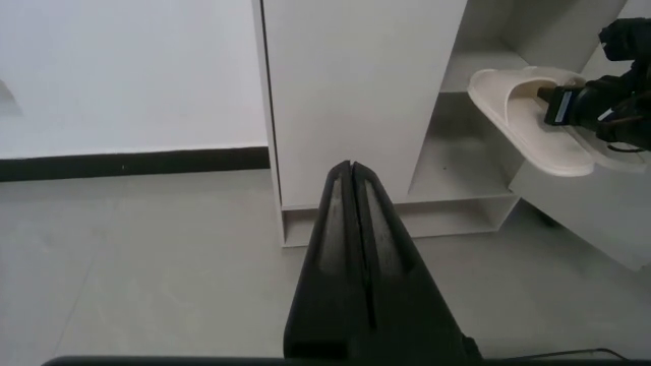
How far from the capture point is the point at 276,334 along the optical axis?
25.21 inches

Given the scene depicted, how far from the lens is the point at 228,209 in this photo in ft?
2.669

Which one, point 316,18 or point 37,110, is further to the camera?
point 37,110

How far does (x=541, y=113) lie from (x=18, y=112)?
3.297 ft

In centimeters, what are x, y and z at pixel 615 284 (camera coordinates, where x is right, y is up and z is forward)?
(67.2, -22.0, 73.9)

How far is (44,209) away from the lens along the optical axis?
0.794m

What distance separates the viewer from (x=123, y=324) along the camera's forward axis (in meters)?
0.641

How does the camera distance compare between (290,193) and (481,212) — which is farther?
(481,212)

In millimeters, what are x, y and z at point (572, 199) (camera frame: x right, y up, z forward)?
(473, -23, 613)

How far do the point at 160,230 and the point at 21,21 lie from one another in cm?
47.6

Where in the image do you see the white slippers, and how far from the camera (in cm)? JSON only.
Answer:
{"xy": [534, 112], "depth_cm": 42.0}

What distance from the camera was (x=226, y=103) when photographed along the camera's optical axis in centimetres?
77.0

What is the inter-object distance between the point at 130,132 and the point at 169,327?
0.463 metres

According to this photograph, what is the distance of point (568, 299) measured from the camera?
71.3cm

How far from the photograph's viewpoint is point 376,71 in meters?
0.465

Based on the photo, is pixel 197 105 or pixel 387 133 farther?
pixel 197 105

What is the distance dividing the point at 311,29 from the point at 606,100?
13.20 inches

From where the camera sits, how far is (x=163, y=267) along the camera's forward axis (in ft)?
2.366
